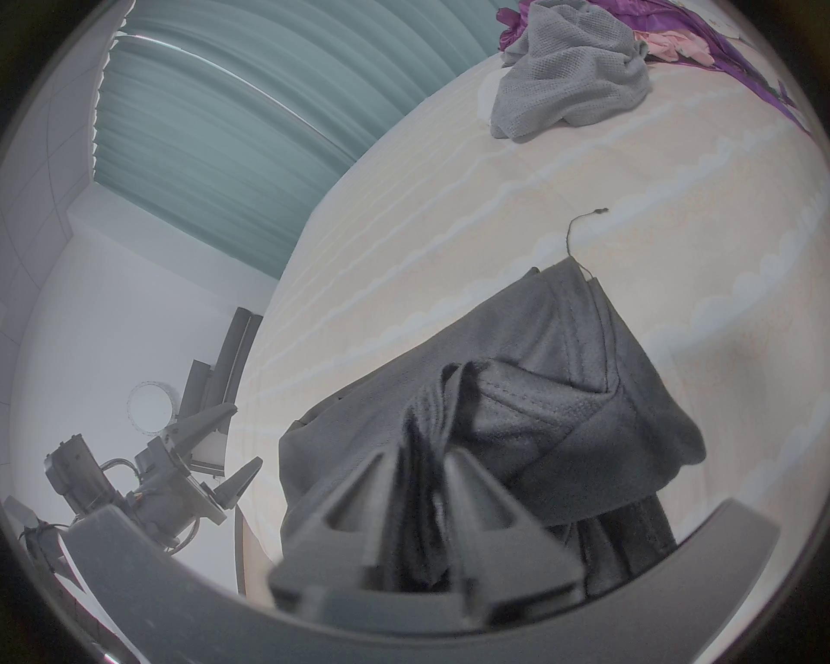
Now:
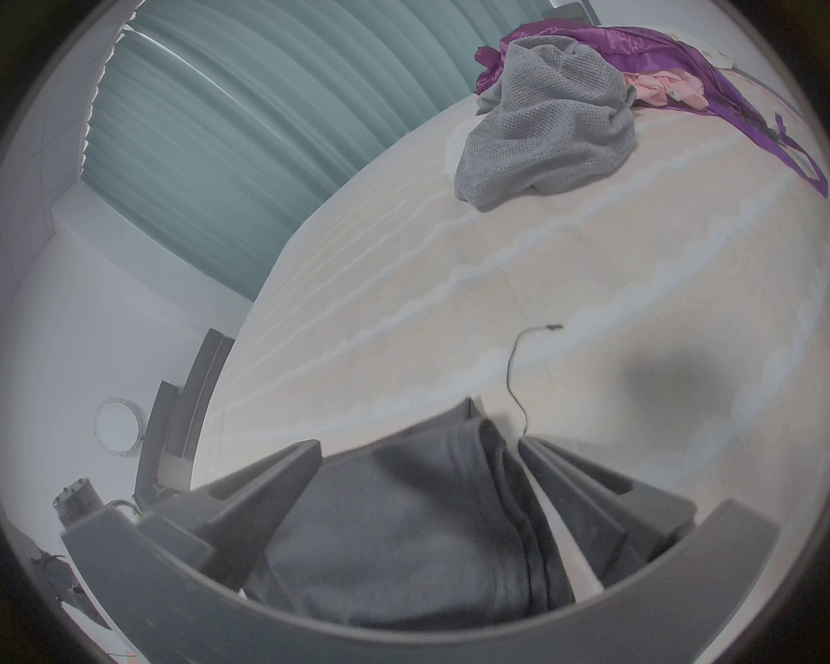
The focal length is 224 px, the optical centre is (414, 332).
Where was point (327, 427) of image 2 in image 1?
[382, 341]
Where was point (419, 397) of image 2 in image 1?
[481, 286]
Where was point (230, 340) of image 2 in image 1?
[258, 316]
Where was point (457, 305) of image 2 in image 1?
[508, 210]
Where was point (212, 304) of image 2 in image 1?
[240, 284]
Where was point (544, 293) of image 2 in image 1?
[587, 190]
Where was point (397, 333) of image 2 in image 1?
[451, 244]
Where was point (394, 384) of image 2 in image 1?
[454, 282]
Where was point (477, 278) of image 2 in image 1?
[525, 188]
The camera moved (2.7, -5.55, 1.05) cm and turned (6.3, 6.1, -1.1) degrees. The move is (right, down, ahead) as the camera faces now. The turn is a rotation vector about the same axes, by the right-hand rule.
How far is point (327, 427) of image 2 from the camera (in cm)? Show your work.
Same point in image 1: (382, 341)
Lens distortion: too large to triangulate
Estimated depth ≈ 18.3 cm
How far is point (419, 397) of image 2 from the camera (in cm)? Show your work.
Same point in image 1: (481, 286)
Lens distortion: small
Without the rotation = (481, 286) rotated by (-6.3, -6.1, 1.1) degrees = (455, 313)
Parallax in y = 313 - 397 = -84 px
Pixels from centre = 313 - 332 = -19 px
Depth = (focal length * move down - pixels from centre * move ahead) / parallax = (224 * (-5.55) - (-19) * 1.05) / (-84) = (-1243.2 - (-19.95)) / (-84) = -1223.25 / (-84) = 14.6 cm
